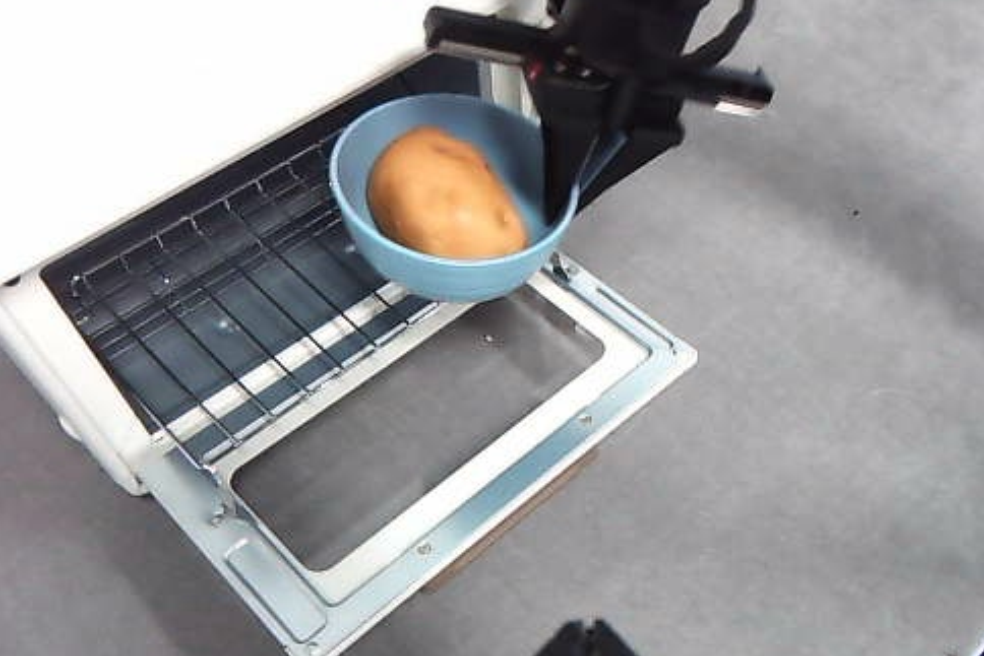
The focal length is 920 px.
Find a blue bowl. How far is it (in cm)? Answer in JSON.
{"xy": [452, 279], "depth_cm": 47.8}
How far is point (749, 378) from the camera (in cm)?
61.5
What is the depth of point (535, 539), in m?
0.550
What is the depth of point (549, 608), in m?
0.527
